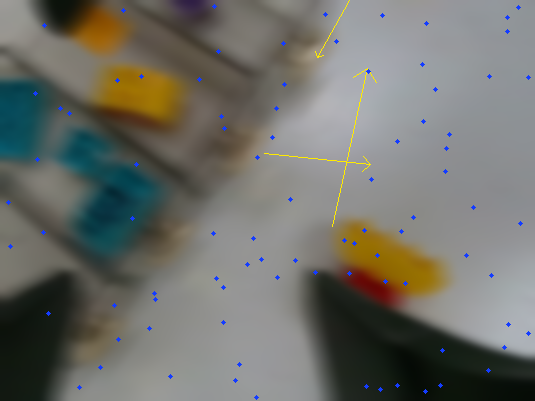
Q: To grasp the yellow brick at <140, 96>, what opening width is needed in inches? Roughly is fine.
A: 2 inches
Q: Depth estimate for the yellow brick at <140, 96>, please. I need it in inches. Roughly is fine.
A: 12 inches
